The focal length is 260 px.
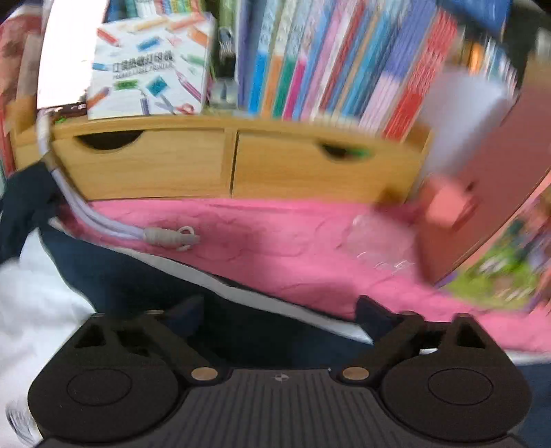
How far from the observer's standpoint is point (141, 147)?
20.2 centimetres

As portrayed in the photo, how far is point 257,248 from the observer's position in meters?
0.214

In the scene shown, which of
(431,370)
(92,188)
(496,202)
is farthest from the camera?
(92,188)

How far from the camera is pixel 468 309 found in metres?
0.191

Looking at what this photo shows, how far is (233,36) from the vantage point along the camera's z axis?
0.190m

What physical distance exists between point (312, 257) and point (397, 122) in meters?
0.224

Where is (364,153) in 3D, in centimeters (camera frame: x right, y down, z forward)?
(9.4, -9.5, 27.1)

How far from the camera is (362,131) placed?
29.2 centimetres

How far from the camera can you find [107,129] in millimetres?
183

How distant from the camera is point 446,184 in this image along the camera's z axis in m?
0.208

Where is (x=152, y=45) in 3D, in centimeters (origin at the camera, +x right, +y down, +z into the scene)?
(-11.1, -16.6, 15.5)

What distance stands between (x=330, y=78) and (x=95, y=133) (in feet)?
0.805

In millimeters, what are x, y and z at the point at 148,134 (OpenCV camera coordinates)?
(-120, -93, 199)

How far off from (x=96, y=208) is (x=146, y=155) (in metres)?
0.072

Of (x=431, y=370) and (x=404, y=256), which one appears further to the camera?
(x=404, y=256)

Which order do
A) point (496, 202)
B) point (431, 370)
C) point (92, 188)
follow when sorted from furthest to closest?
point (92, 188) → point (496, 202) → point (431, 370)

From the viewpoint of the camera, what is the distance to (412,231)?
0.878ft

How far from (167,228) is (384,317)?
0.593 ft

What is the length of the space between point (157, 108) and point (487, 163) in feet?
1.053

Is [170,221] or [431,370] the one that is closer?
[431,370]

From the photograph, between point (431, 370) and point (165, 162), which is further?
point (165, 162)

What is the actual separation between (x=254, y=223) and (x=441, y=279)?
0.184 metres

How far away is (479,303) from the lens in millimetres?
199
